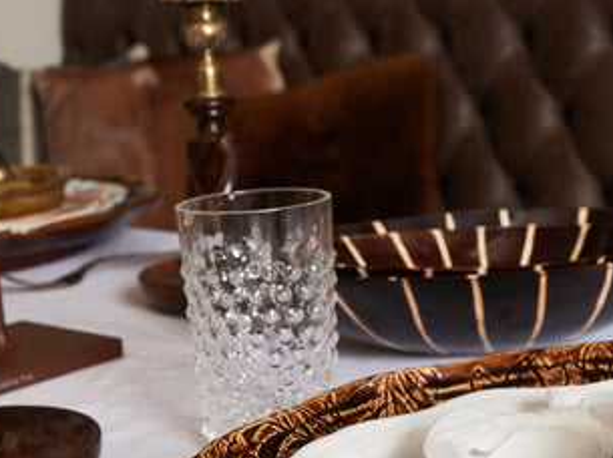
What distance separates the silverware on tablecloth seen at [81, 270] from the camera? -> Maybe 131.1 cm.
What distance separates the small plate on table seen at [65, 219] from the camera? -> Maybe 130.3 cm.
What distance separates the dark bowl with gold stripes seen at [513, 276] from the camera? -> Maybe 94.4 cm.
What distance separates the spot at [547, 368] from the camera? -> Maybe 84.7 cm.
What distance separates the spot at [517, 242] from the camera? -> Maybe 111.3 cm.
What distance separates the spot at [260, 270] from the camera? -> Maybe 90.7 cm.
